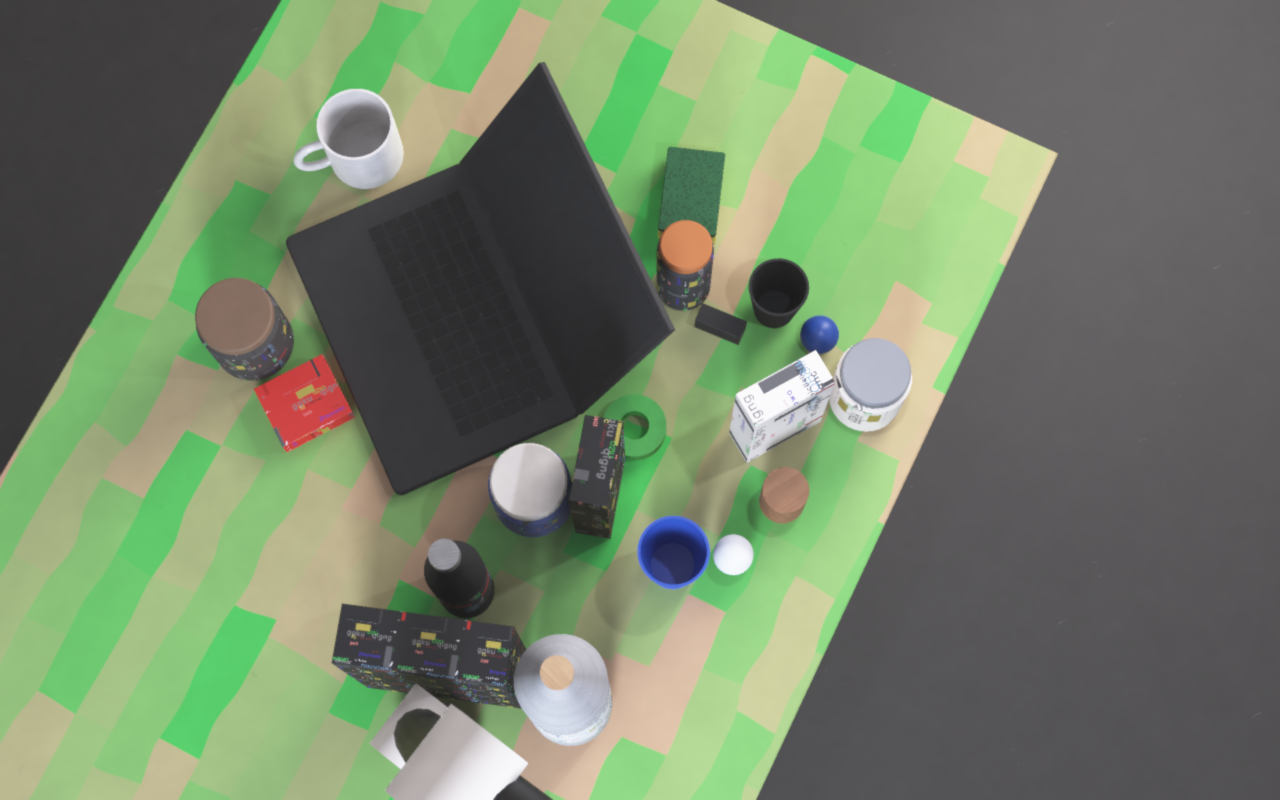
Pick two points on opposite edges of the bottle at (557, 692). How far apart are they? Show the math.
Physical span: about 8.5 cm
Edge pixels: (520, 705), (607, 675)
Span in the image = sqrt((607 - 520)^2 + (705 - 675)^2) = 92 px
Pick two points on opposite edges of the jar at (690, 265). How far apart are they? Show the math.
Physical span: about 5.8 cm
Edge pixels: (657, 264), (712, 266)
Span in the image = sqrt((712 - 657)^2 + (266 - 264)^2) = 55 px
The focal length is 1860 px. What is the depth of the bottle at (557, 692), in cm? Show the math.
Depth = focal length * physical span / span in the image = 1860 * 8.5 / 92 = 171.8 cm
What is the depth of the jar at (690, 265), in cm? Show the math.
Depth = focal length * physical span / span in the image = 1860 * 5.8 / 55 = 196.1 cm
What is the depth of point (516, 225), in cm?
204.6
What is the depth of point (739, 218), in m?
2.100
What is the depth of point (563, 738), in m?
1.852
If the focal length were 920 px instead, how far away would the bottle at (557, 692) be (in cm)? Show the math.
Depth = focal length * physical span / span in the image = 920 * 8.5 / 92 = 85.0 cm
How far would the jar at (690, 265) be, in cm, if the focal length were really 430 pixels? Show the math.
Depth = focal length * physical span / span in the image = 430 * 5.8 / 55 = 45.3 cm
